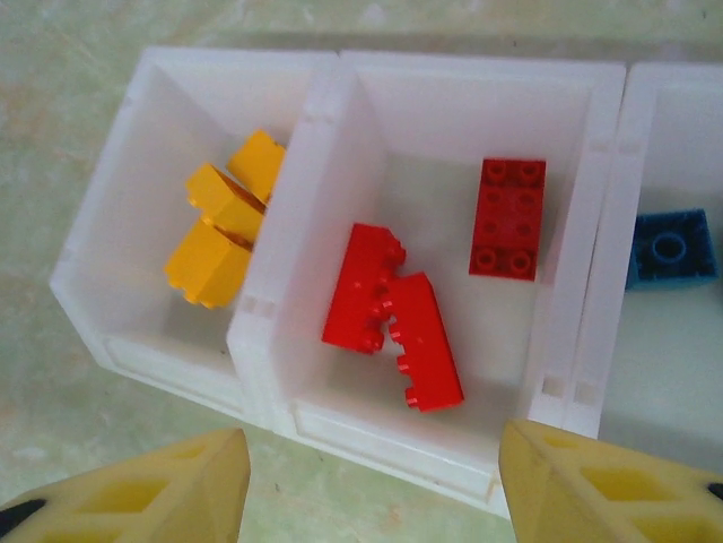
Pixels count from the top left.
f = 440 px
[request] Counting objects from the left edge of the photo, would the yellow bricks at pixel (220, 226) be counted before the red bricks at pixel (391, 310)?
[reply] Yes
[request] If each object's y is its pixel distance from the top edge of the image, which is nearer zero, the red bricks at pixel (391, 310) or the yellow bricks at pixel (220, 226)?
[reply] The yellow bricks
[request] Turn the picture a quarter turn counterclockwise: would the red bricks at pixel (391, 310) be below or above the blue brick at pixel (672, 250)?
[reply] Below
